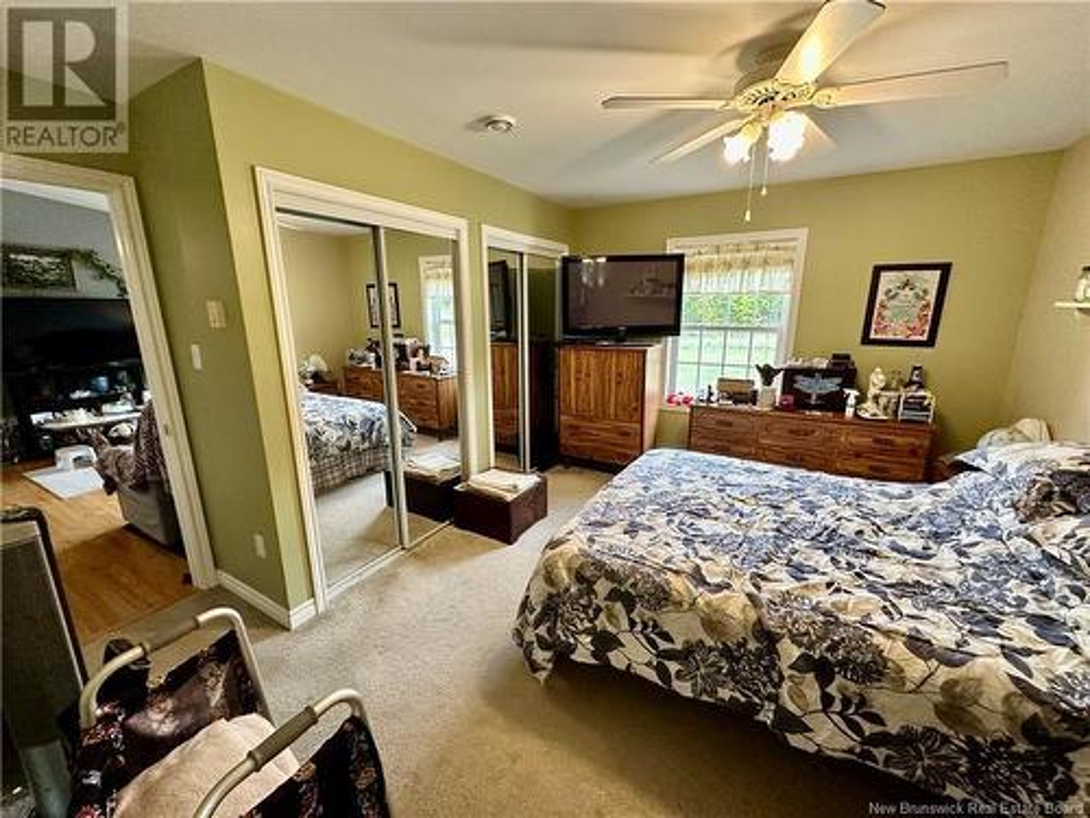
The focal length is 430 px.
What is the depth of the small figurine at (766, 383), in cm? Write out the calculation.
Opposite edges: (768, 363), (768, 409)
Real span ≈ 36.8 cm
Span in pixels = 409 - 363 = 46 px
Depth = focal length · real span / span in pixels = 430 · 36.8 / 46 = 344.0 cm
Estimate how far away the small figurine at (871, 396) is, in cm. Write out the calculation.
Opposite edges: (874, 367), (872, 418)
Real span ≈ 37.0 cm
Span in pixels = √((874 - 872)² + (418 - 367)²) = 51 px
Depth = focal length · real span / span in pixels = 430 · 37.0 / 51 = 312.0 cm
